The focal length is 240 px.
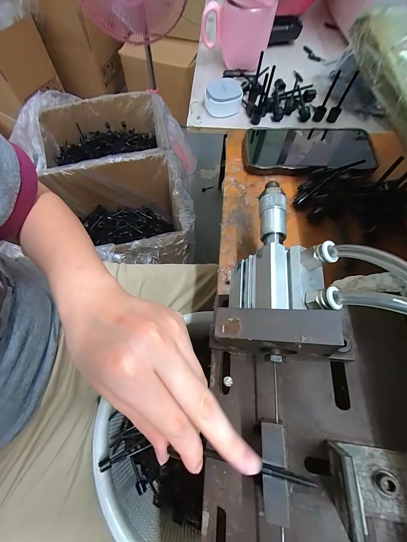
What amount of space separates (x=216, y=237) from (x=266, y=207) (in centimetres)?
120.0

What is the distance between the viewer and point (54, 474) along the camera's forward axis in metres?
0.293

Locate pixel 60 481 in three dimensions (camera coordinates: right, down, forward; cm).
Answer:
(-19.0, 27.7, 29.3)

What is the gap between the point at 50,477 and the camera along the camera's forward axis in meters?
0.290

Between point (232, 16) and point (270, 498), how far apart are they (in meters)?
0.578

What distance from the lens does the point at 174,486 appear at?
0.377 metres

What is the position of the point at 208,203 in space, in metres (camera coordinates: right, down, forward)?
(0.014, -0.368, 1.294)

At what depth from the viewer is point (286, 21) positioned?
464mm

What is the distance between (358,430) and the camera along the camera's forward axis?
0.169m

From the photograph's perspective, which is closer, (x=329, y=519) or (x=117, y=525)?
(x=329, y=519)

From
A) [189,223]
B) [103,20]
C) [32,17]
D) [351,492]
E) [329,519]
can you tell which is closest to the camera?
[351,492]

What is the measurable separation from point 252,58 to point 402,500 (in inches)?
24.73

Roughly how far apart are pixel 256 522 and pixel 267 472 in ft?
0.167

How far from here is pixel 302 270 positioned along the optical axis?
6.74 inches

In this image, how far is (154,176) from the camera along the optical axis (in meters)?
0.761

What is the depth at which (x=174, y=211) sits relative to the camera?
0.656m

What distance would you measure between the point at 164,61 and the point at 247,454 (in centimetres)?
153.5

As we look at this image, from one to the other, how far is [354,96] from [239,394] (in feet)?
1.504

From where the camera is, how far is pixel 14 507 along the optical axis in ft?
0.855

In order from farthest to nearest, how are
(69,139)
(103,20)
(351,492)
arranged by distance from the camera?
(69,139)
(103,20)
(351,492)

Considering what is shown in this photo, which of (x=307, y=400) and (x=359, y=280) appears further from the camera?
(x=359, y=280)

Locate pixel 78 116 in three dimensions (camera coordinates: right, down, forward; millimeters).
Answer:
(-474, -579, 861)

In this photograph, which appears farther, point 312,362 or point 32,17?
point 32,17
